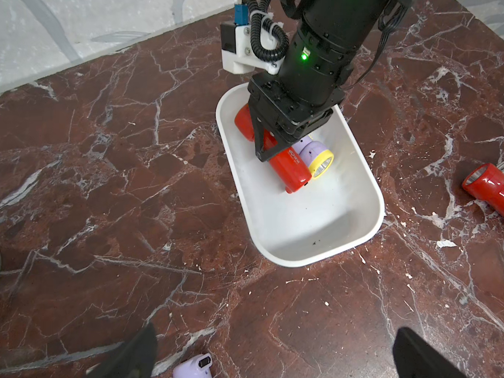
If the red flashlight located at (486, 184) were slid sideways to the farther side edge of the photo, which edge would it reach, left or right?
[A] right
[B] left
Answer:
[B]
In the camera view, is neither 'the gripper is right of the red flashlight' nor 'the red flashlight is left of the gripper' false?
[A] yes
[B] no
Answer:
[B]
